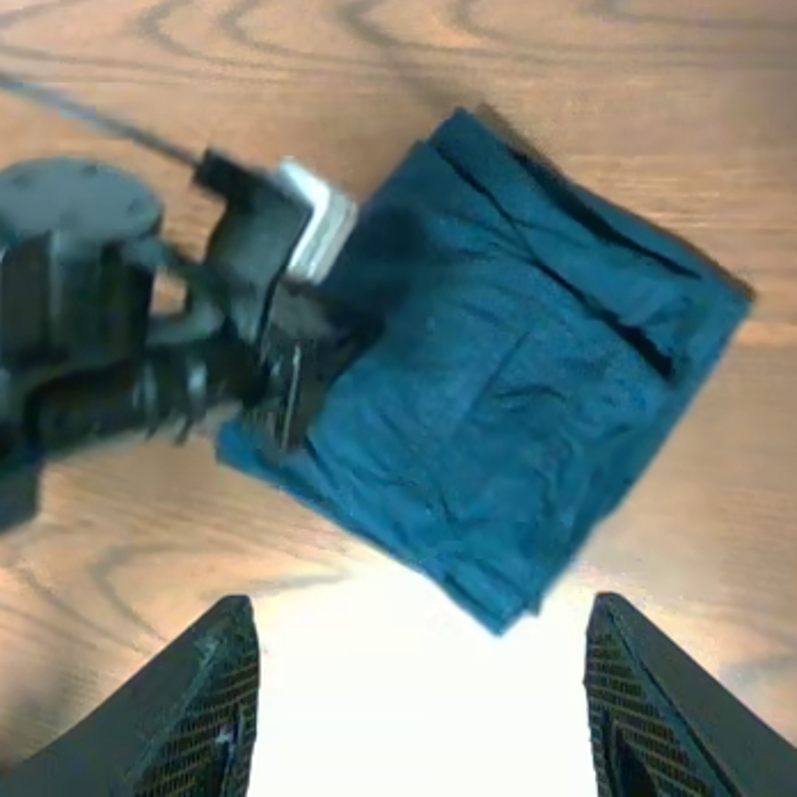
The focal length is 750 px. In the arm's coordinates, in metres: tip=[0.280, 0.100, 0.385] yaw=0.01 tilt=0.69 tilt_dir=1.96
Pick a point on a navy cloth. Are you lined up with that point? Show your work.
Navy cloth: pixel (555, 314)
Spot straight below the gripper: (604, 564)
Gap right in the picture ≈ -0.022 m
Gap up in the picture ≈ 0.156 m
Picture right, in the arm's axes = (cos(yaw), sin(yaw)) = (cos(0.01), sin(0.01)) = (1.000, 0.010)
Picture up, in the arm's axes = (-sin(yaw), cos(yaw)) = (-0.010, 1.000)
Move = gap right * picture right + gap up * picture up = -0.022 * (1.000, 0.010) + 0.156 * (-0.010, 1.000) = (-0.024, 0.156) m
New position = tip + move = (0.280, 0.100) + (-0.024, 0.156) = (0.256, 0.256) m
Distance to move = sqrt((-0.024)^2 + 0.156^2) = 0.158 m
Lined up (within 0.02 m)? 0.158 >= 0.02, so no
